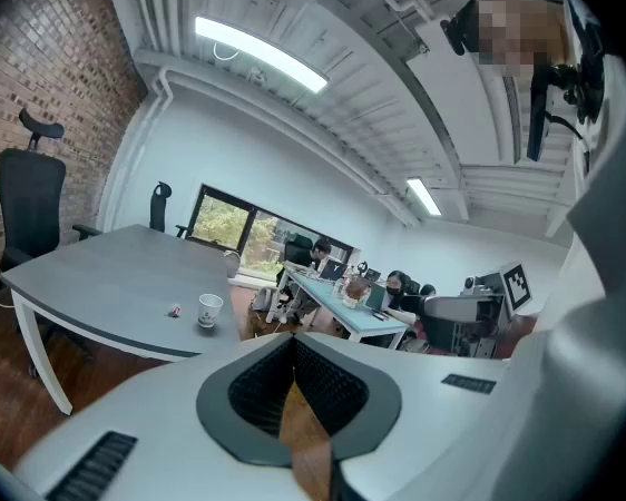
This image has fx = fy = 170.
Of the spot at pixel (316, 213) and the spot at pixel (212, 322), which is a longer way from the camera?
Answer:
The spot at pixel (316, 213)
Of the spot at pixel (335, 192) and the spot at pixel (197, 150), which is a longer way from the camera?
Answer:
The spot at pixel (335, 192)
Of the spot at pixel (289, 214) and the spot at pixel (393, 118), which is a longer way from the camera?
Answer:
The spot at pixel (289, 214)
How far away does the spot at pixel (297, 206) sit from the point where this was shot? [feet]
Answer:
9.3 ft
